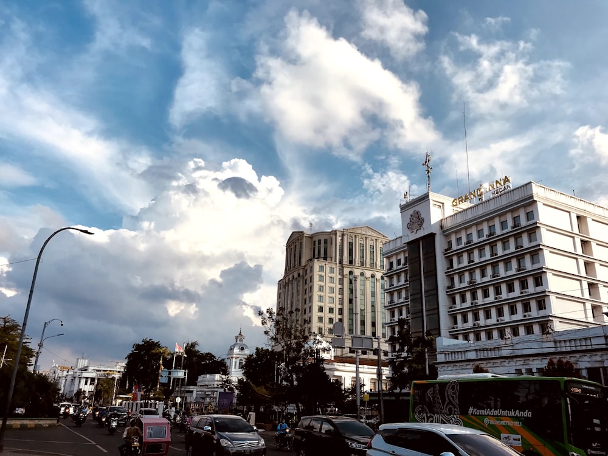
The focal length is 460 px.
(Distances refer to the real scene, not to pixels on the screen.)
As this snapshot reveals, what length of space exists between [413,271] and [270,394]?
1202 inches

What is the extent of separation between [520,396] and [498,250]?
45.0 metres

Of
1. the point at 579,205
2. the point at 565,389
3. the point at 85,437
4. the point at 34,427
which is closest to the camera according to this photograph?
the point at 565,389

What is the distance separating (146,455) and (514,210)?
172 feet

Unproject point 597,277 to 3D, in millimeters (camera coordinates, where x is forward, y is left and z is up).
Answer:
(55969, -35531, -6002)

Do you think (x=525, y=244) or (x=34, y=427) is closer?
(x=34, y=427)

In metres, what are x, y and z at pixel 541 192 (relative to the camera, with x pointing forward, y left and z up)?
(55.16, -28.34, 4.25)

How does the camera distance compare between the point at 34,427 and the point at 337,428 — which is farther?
the point at 34,427

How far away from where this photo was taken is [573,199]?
58.2 meters

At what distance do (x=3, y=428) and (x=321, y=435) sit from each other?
13.3 m

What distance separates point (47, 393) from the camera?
49031mm

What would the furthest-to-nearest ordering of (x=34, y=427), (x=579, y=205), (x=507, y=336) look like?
(x=579, y=205) → (x=507, y=336) → (x=34, y=427)

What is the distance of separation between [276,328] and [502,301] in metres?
27.5

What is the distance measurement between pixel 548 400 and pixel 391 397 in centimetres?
3413

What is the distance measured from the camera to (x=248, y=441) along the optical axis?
1588 centimetres

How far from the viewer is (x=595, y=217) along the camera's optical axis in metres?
59.3

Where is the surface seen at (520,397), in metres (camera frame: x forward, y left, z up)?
(16.33, -7.66, -6.00)

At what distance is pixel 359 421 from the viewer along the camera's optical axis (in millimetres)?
17469

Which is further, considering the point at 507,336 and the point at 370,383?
the point at 370,383

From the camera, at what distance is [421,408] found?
69.3ft

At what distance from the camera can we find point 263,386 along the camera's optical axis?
53.4 meters

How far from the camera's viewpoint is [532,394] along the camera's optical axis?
52.1 ft

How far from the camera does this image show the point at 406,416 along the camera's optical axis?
1706 inches
